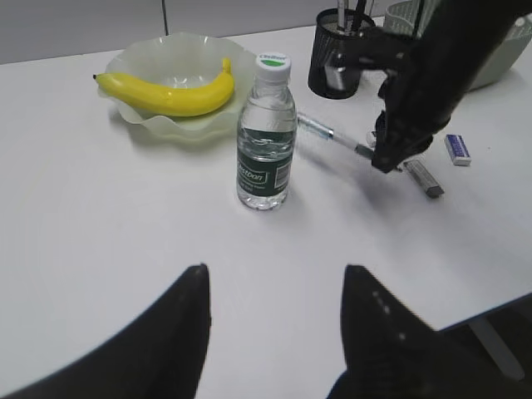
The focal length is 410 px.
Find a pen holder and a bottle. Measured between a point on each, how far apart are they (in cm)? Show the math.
Pen holder: at (327, 46), depth ~ 56.0 cm
Bottle: at (267, 128), depth ~ 37.0 cm
Difference in the image plane ~ 16.1 cm
Depth difference = 56.0 - 37.0 = 19.0 cm
Total distance = sqrt(difference in the image plane**2 + depth difference**2) = sqrt(16.1**2 + 19.0**2) = 24.9 cm
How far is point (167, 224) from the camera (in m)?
0.43
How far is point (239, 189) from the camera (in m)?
0.45
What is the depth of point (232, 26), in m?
0.71
